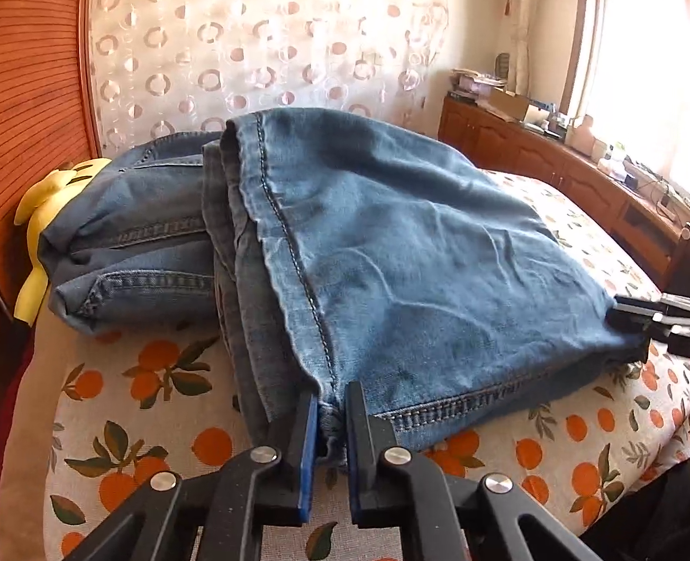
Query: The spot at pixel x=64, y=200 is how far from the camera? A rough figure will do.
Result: 0.42 m
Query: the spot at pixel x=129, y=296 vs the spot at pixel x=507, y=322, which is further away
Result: the spot at pixel x=507, y=322
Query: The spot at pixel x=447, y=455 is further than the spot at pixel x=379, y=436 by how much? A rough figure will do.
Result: 0.05 m
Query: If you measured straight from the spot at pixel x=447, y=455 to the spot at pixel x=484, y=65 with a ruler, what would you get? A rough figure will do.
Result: 2.62 m
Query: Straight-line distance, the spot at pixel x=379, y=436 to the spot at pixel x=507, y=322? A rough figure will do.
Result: 0.11 m
